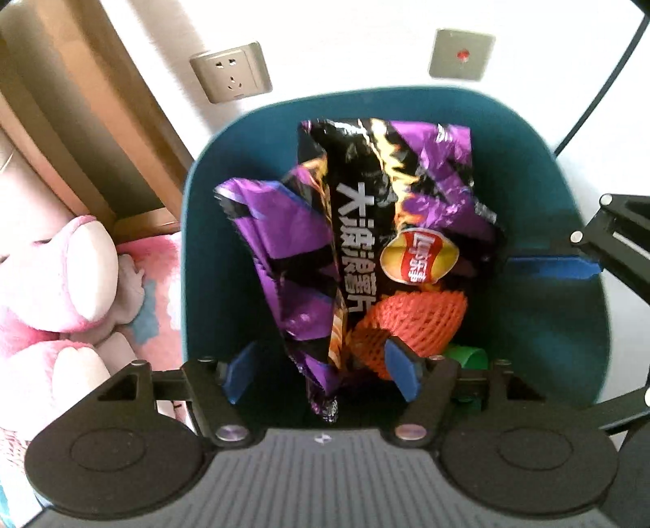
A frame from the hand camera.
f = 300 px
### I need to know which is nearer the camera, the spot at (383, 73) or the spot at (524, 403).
spot at (524, 403)

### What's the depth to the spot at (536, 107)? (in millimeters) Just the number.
324

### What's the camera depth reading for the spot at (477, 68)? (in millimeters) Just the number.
293

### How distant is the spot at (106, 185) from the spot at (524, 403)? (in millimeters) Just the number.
497

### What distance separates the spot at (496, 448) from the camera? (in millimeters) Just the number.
48

